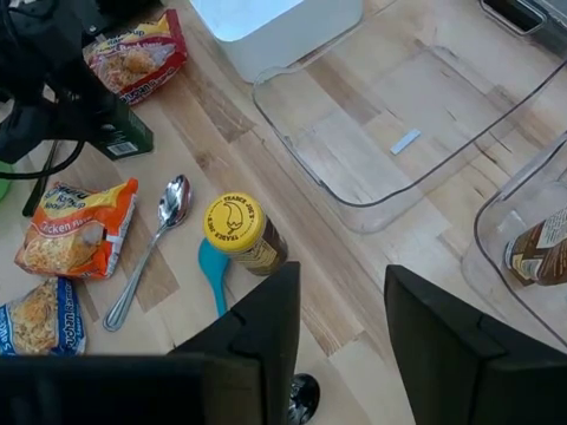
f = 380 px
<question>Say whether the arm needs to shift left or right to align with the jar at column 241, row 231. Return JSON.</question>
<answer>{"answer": "left"}</answer>
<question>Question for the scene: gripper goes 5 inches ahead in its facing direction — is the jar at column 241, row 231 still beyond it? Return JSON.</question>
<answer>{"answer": true}</answer>
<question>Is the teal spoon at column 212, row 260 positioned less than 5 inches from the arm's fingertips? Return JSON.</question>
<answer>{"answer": false}</answer>
